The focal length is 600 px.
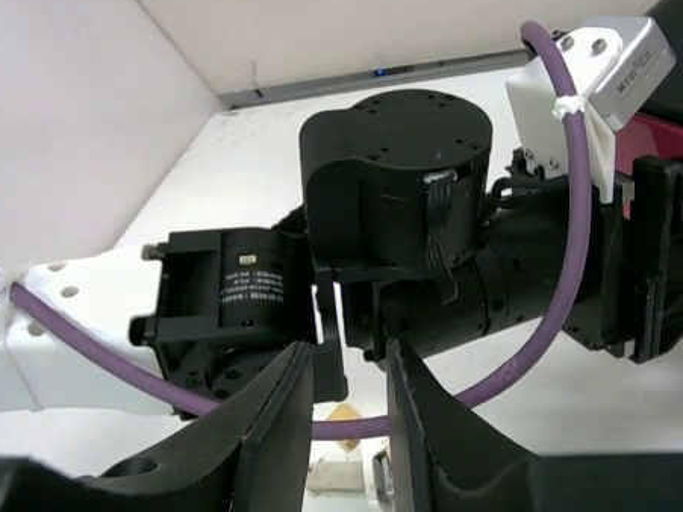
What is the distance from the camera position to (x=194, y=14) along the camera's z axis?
3.019ft

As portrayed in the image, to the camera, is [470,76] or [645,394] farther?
[470,76]

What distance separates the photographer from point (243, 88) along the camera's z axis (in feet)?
3.330

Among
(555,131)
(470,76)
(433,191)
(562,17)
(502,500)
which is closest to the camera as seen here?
(502,500)

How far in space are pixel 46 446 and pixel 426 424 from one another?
70.5 cm

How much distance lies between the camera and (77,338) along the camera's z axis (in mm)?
228

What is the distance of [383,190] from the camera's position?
202 millimetres

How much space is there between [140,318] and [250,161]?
66.0 centimetres

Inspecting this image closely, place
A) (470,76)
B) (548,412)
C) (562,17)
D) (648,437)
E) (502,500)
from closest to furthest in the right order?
(502,500), (648,437), (548,412), (562,17), (470,76)

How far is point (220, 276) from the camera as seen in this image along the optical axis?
0.247m

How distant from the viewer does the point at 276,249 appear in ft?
0.856

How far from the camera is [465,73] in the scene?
29.75 inches

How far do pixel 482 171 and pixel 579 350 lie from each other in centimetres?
26.4

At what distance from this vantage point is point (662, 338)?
0.286 m

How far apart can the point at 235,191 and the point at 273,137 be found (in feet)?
0.358

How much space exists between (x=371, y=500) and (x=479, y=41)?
573mm

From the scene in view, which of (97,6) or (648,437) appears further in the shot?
(97,6)

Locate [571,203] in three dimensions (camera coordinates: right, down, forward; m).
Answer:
(0.087, -0.020, 0.223)

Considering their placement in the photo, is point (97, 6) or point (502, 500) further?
point (97, 6)

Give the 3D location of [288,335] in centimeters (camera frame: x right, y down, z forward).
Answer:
(-2.0, 3.1, 23.3)

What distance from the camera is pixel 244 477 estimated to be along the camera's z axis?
77mm

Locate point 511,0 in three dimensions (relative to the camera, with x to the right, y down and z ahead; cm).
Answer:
(19.6, -29.3, 68.5)

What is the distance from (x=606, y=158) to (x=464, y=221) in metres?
0.072
